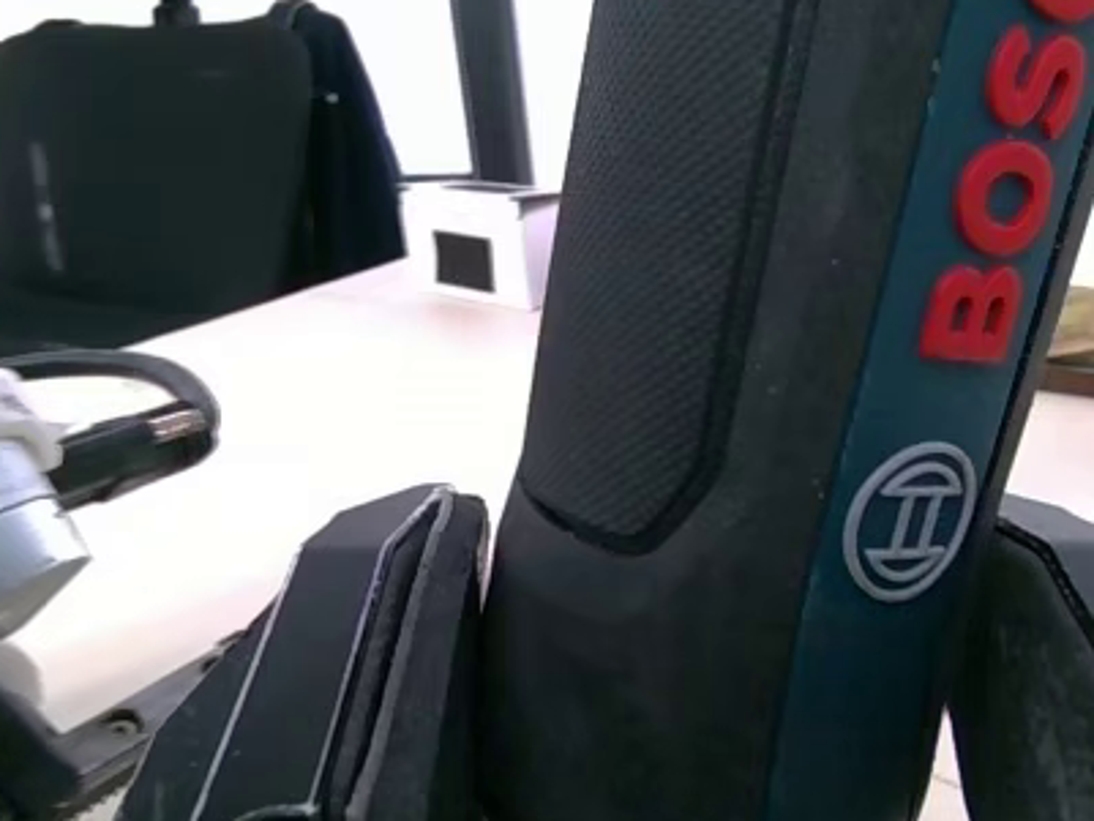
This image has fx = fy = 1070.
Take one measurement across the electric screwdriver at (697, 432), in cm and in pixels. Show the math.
True size ≈ 3.2 cm
Opposite edges: (532, 403), (999, 487)
Size in the image = √((999 - 532)² + (487 - 403)²) = 474 px
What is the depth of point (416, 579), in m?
0.075
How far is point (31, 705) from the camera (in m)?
0.153
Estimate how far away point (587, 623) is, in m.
0.072
